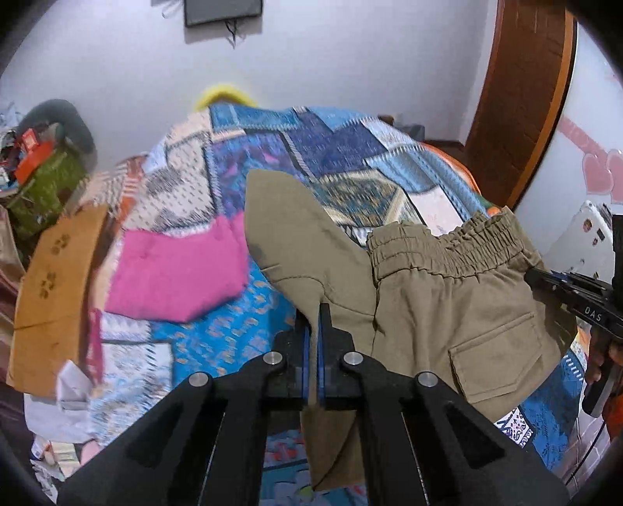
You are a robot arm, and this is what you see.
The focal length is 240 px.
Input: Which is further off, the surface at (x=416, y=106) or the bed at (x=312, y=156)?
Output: It would be the surface at (x=416, y=106).
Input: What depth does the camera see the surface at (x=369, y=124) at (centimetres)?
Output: Close to 55.3 centimetres.
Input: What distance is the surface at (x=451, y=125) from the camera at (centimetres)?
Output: About 175.8 centimetres.
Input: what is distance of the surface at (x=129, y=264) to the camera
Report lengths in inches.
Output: The camera is 12.4 inches from the surface at (x=129, y=264).
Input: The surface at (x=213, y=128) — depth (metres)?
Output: About 0.508 metres.
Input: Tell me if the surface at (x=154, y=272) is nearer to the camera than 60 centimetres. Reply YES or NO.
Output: YES.
